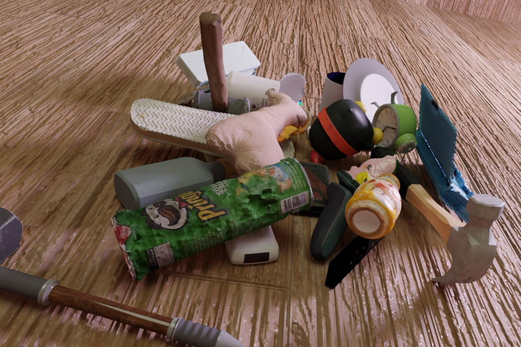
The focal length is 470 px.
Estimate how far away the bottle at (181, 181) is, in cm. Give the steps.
Edges: (115, 192), (231, 167)
Actual span ≈ 16.2 cm
Span in the image = sqrt((231 - 115)^2 + (192 - 167)^2) = 119 px
Distance from the camera = focal length * actual span / span in the image = 470 * 16.2 / 119 = 64.0 cm
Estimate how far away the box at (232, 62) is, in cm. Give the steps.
Edges: (184, 75), (256, 57)
Actual span ≈ 14.8 cm
Span in the image = sqrt((256 - 184)^2 + (75 - 57)^2) = 74 px
Distance from the camera = focal length * actual span / span in the image = 470 * 14.8 / 74 = 94.0 cm
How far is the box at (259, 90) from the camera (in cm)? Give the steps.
Edges: (227, 90), (304, 92)
Actual span ≈ 15.0 cm
Span in the image = sqrt((304 - 227)^2 + (92 - 90)^2) = 77 px
Distance from the camera = focal length * actual span / span in the image = 470 * 15.0 / 77 = 91.6 cm
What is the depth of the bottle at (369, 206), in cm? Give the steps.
Edges: (380, 174), (380, 238)
Actual span ≈ 8.2 cm
Span in the image = 238 - 174 = 64 px
Distance from the camera = focal length * actual span / span in the image = 470 * 8.2 / 64 = 60.2 cm
